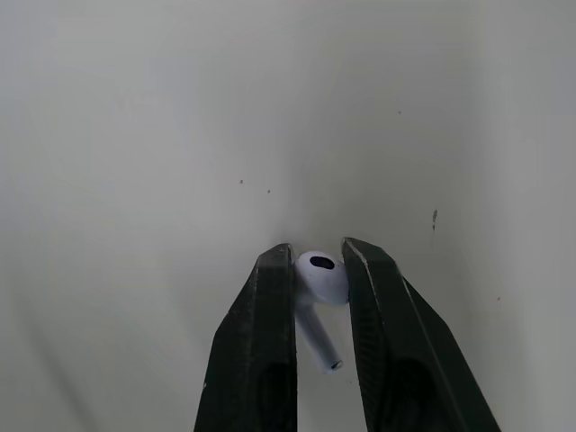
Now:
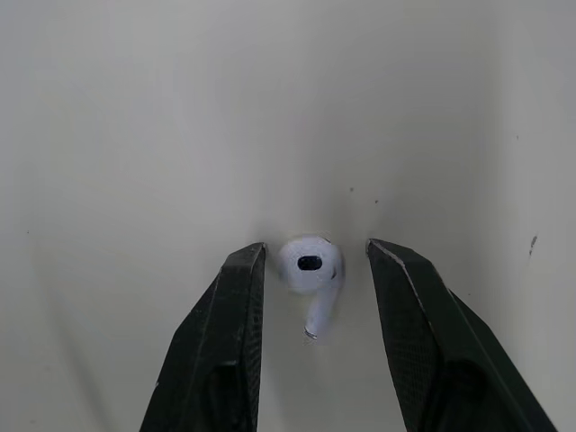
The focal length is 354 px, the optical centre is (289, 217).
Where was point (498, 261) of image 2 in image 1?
[406, 238]
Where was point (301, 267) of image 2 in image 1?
moved
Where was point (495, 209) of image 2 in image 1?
[394, 185]
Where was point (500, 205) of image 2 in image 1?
[399, 181]
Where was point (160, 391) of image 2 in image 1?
on the gripper
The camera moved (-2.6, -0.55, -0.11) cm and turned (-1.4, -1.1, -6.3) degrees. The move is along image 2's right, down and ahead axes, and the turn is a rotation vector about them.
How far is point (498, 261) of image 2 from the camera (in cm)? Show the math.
Match in image 1: (406, 238)
Lens distortion: small
With the camera's turn undone = (406, 238) rotated by (1.4, 1.1, 6.3) degrees = (411, 243)
Disparity in x = 411 - 498 = -87 px
Pixels from centre = 411 - 289 = 122 px
Depth = (focal length * move right - pixels from centre * move ahead) / disparity = (354 * (-2.6) - 122 * (-0.11)) / (-87) = (-920.4 - (-13.42)) / (-87) = -906.98 / (-87) = 10.4 cm
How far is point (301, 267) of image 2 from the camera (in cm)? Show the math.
Match in image 1: it moved, so can't triangulate
Depth ~ 10.1 cm
